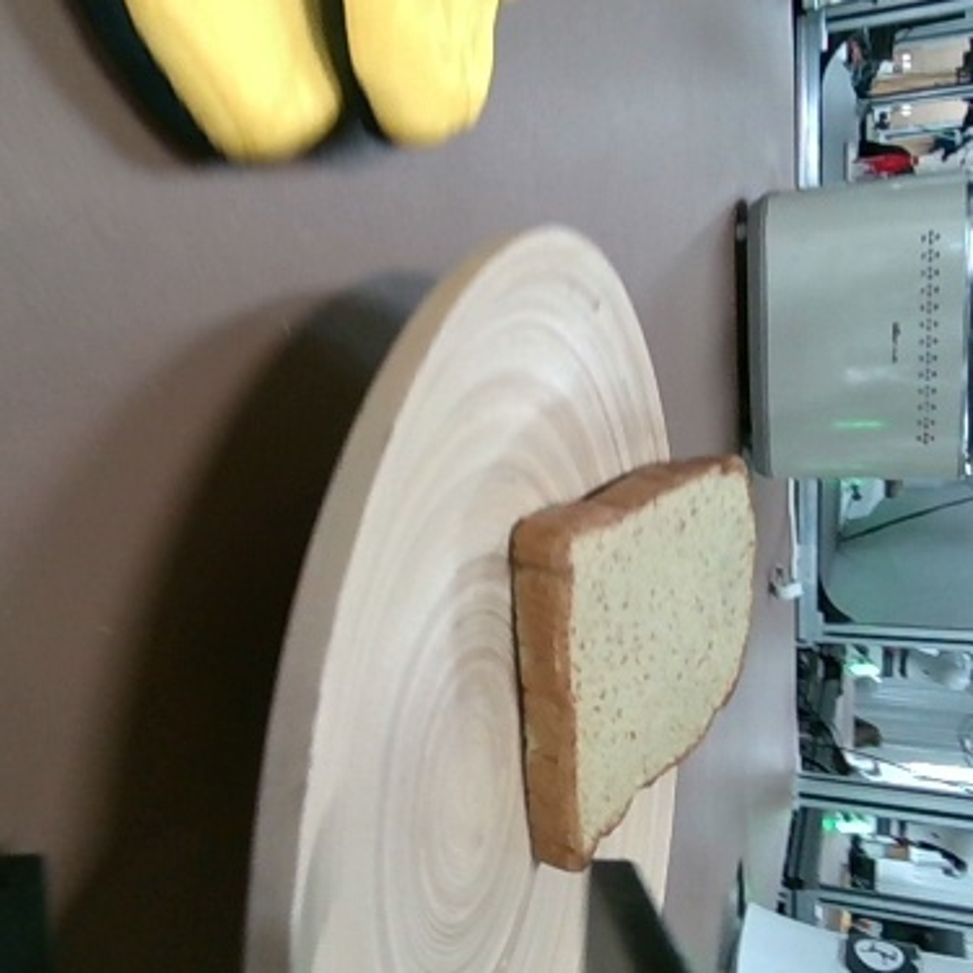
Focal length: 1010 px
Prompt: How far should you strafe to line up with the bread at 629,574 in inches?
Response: 3.3 in to the right

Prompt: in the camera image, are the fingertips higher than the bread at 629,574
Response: no

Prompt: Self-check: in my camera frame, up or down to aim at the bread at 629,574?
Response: up

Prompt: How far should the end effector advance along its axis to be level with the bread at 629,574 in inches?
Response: 5.4 in

